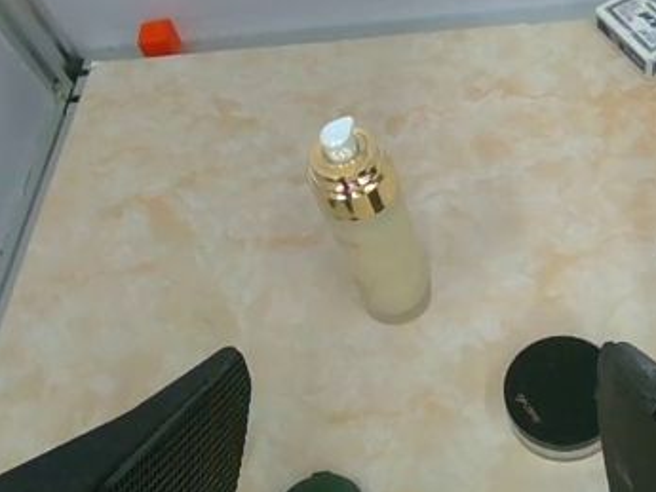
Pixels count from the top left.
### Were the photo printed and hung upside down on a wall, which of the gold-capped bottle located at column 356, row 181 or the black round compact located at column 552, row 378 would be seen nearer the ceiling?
the black round compact

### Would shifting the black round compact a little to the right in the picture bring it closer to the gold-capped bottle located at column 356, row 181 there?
no

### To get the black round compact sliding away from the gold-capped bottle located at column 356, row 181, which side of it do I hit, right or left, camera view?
left

